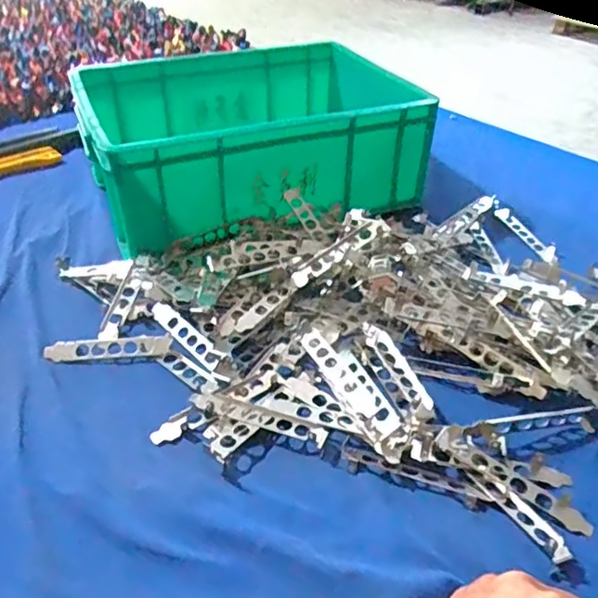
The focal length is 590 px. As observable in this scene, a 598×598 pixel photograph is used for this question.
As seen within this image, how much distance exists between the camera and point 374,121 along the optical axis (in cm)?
70.0

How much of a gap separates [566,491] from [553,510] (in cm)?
2.2

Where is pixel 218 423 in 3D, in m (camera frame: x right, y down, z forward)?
(-0.065, 0.102, 0.484)

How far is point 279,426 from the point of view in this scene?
477 mm

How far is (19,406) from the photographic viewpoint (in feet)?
1.697

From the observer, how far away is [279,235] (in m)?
0.653

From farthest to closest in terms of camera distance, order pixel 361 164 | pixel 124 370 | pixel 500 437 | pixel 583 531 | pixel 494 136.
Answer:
pixel 494 136, pixel 361 164, pixel 124 370, pixel 500 437, pixel 583 531

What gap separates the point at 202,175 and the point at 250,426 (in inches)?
11.92

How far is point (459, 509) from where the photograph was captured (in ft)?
1.389

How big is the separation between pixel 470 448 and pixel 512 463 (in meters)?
0.033

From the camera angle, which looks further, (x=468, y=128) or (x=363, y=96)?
(x=468, y=128)

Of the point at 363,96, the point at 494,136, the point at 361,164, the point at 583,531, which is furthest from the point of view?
the point at 494,136

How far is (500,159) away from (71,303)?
66.0 cm

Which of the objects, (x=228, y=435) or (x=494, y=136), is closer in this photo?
(x=228, y=435)

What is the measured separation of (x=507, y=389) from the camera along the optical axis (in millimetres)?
501

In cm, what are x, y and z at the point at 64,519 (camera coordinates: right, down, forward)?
(-16.5, 15.5, 41.6)

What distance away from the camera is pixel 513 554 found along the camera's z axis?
0.391 meters

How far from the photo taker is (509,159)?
926 mm

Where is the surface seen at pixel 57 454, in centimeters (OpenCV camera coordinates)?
(-19.2, 12.4, 47.2)

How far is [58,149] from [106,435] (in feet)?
2.091

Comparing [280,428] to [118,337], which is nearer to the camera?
[280,428]

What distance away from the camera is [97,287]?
64.5 cm

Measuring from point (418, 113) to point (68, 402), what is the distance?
51.1 centimetres
